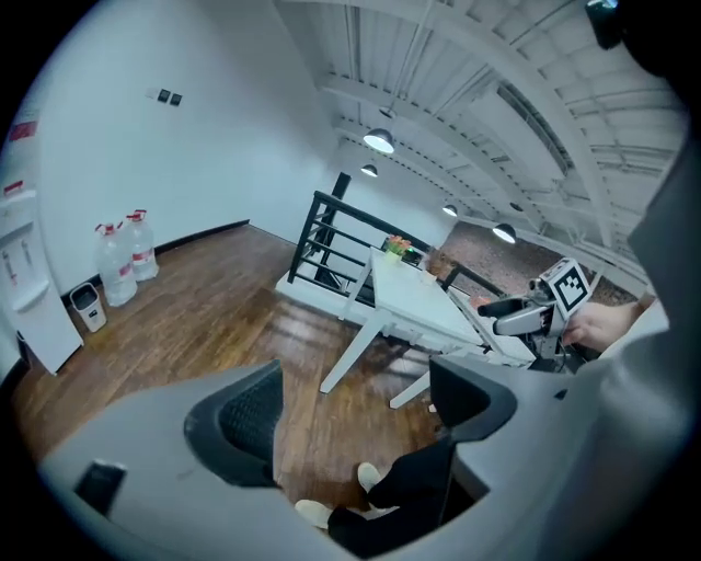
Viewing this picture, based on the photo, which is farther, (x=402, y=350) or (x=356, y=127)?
(x=356, y=127)

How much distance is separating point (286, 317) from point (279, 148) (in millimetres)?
2913

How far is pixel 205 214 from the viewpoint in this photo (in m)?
1.565

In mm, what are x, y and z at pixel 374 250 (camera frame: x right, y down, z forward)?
(155, -233, 1298)

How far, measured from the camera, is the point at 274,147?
7.115ft

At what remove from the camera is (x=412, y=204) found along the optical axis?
5933mm

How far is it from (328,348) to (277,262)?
1384 mm

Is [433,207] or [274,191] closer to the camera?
[274,191]

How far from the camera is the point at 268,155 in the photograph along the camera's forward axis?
2.165 metres

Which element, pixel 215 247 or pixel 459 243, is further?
pixel 459 243

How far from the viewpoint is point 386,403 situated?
1.035m

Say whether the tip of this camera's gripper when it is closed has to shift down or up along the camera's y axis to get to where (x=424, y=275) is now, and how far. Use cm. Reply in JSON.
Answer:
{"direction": "up", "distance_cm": 8.1}

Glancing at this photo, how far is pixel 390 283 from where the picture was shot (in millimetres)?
815

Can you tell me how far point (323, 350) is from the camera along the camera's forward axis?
125.3 cm

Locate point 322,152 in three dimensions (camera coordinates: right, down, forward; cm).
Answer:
(-96.7, -383.3, 422.3)

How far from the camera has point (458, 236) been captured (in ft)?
20.199

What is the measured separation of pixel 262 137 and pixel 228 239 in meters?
1.577

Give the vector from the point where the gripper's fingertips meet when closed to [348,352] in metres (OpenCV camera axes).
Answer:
(-0.036, 0.306, 0.664)

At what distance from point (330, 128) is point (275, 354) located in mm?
5486

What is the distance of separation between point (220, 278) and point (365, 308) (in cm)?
152.9

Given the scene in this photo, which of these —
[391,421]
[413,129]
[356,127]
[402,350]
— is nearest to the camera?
[391,421]

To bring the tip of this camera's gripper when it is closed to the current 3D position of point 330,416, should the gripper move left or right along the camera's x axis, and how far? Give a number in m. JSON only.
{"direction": "left", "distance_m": 0.155}

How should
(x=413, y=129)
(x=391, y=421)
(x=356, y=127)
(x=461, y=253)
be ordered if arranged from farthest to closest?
1. (x=461, y=253)
2. (x=356, y=127)
3. (x=413, y=129)
4. (x=391, y=421)

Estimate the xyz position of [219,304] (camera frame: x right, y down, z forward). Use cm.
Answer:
(-109.6, 19.9, 111.6)

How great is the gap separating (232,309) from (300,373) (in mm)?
749

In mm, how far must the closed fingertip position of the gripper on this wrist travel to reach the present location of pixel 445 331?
695

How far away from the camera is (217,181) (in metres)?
1.500
